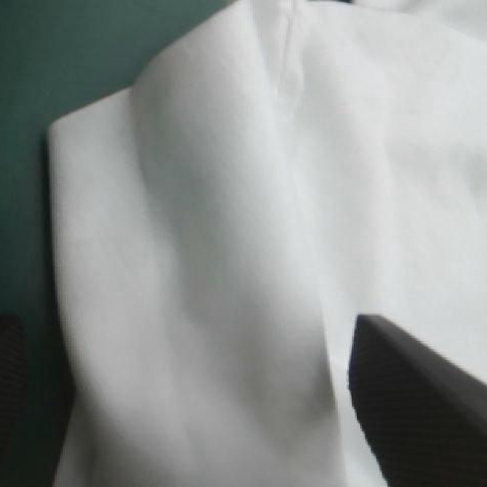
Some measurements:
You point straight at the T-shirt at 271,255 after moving 0.018 meters right and 0.023 meters up.
